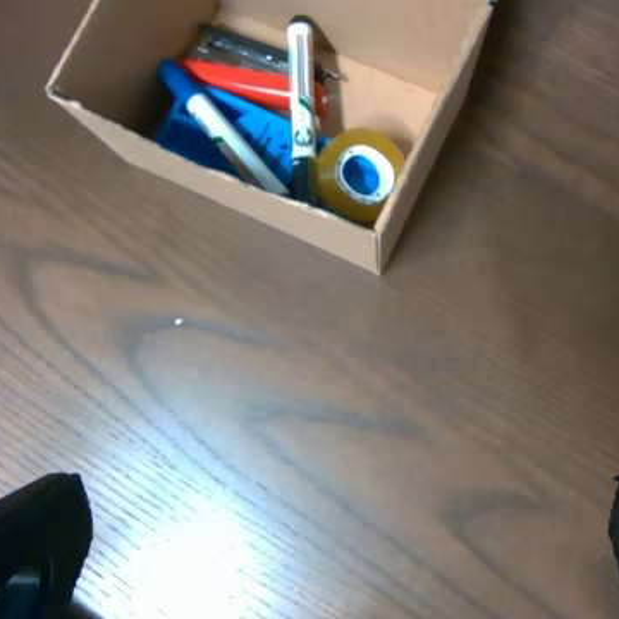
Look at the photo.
| delta to the tape roll seen at (361,160) (gripper frame) | Right 0.9 cm, then up 1.2 cm, then forward 27.0 cm. |
| the box seen at (396,43) side relative to gripper (left/right) | Right. |
| gripper advance to level with the box seen at (396,43) | 30.8 cm. |
